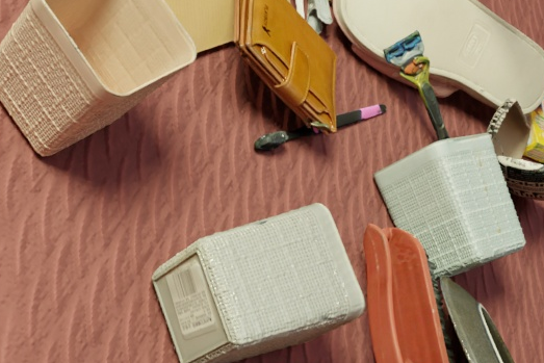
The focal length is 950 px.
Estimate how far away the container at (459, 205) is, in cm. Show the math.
Opposite edges: (427, 145), (475, 267)
Physical span across the line of sight ≈ 11.9 cm
Span in the image = √((475 − 427)² + (267 − 145)²) = 131 px
Distance from the camera = focal length × physical span / span in the image = 950 × 11.9 / 131 = 86.3 cm
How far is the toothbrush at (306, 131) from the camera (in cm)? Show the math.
Opposite edges: (253, 147), (385, 105)
Physical span across the line of sight ≈ 12.5 cm
Span in the image = √((385 − 253)² + (147 − 105)²) = 139 px
Distance from the camera = focal length × physical span / span in the image = 950 × 12.5 / 139 = 85.4 cm
